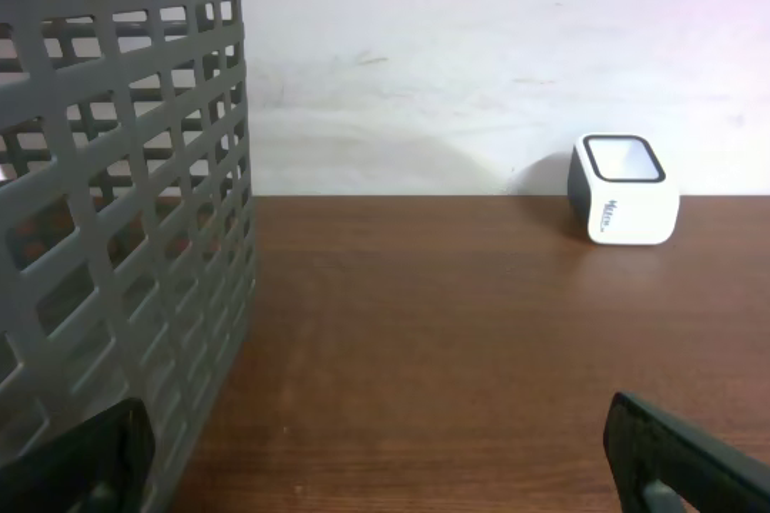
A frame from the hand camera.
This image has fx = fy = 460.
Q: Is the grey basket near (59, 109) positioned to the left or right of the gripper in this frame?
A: Left, as far as I can tell.
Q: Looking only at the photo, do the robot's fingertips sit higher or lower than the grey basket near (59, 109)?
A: In the photo, the robot's fingertips appear lower than the grey basket near (59, 109).
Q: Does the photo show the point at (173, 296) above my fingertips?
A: Yes.
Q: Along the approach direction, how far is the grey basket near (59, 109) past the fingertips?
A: 6.4 cm or so.
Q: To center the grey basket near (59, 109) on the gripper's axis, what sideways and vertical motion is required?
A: You'd move 9.1 cm to the left and 5.3 cm up.
